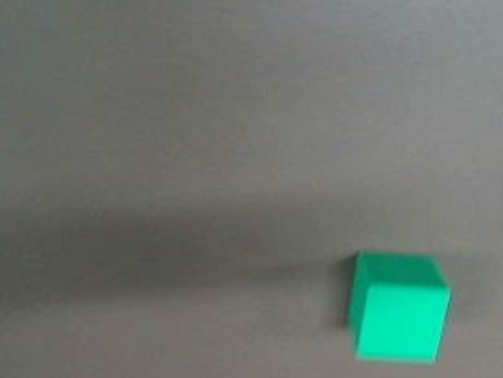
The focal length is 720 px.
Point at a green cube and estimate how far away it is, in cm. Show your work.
Location: (398, 307)
Edges: (395, 360), (402, 253)
Apparent size = sqrt((402 - 395)^2 + (360 - 253)^2) = 107 px
True size ≈ 4.9 cm
Distance = focal length * true size / apparent size = 720 * 4.9 / 107 = 33.0 cm
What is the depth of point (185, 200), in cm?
31.0
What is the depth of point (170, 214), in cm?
31.2
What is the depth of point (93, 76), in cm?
28.4
